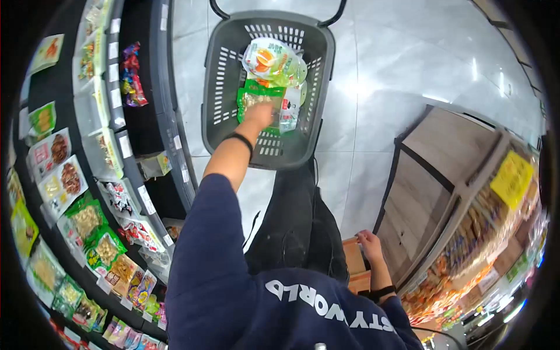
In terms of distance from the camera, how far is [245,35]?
19.78 inches

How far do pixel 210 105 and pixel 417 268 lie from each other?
119.1 cm

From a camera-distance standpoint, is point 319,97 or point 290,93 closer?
point 319,97

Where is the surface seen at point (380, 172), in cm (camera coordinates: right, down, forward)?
(69.8, -2.2, 112.3)

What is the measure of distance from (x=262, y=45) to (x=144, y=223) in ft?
3.312

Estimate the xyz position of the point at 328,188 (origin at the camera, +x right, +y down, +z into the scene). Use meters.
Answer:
(0.332, 0.088, 1.208)

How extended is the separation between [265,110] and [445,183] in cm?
80.4

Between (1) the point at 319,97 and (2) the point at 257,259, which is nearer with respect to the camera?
(2) the point at 257,259

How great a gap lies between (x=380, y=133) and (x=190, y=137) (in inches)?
48.58

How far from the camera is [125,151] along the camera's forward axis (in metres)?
0.573

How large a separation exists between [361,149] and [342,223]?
657mm

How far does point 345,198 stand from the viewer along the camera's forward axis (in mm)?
1245

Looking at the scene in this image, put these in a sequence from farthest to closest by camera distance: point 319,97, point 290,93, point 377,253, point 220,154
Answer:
point 290,93 > point 319,97 > point 377,253 > point 220,154

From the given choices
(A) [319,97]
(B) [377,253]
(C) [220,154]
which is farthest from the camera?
(A) [319,97]

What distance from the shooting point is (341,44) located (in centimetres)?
73.7

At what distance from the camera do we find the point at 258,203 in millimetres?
1323

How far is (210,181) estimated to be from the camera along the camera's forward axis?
26.2 cm

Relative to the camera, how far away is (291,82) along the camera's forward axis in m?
0.676

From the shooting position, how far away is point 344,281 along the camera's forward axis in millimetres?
464

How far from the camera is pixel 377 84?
834 mm

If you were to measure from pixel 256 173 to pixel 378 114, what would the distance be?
0.868 m

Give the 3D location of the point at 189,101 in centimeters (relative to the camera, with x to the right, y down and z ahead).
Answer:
(-57.5, -46.9, 95.9)

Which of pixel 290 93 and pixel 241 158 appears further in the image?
pixel 290 93
